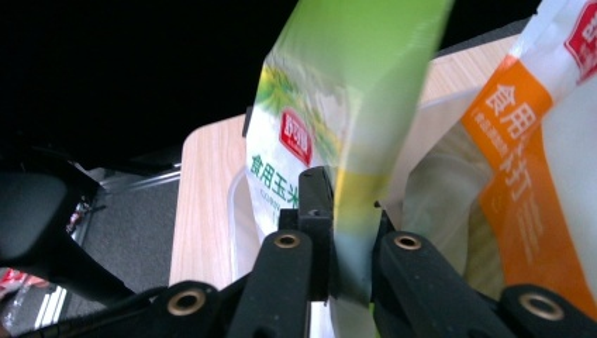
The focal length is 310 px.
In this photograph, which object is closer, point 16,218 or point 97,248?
point 16,218

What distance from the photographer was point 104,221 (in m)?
1.140

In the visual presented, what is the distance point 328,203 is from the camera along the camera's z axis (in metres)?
0.085

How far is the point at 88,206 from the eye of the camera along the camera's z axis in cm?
117.7

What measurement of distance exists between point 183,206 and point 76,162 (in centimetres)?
101.9

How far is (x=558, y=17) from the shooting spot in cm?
13.2

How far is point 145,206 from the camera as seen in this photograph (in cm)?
114.1

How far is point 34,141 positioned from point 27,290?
53.9 cm

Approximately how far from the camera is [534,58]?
0.138 m

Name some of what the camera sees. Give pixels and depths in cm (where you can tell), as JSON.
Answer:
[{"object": "orange-and-white packet", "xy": [541, 175], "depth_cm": 10.4}, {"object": "green-and-white bag", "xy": [338, 120]}]

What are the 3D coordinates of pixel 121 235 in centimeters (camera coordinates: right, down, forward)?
(-63.0, 23.9, 108.7)

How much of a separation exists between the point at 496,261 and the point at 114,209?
130.9 cm

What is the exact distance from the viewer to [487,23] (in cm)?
97.7

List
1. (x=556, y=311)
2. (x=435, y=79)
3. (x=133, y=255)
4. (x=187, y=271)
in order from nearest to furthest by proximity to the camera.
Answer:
(x=556, y=311)
(x=187, y=271)
(x=435, y=79)
(x=133, y=255)

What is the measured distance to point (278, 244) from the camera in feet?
0.227

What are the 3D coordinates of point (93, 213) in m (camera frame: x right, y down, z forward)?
(-0.795, 0.172, 1.181)

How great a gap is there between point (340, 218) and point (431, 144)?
15.2 cm

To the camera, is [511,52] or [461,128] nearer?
[511,52]
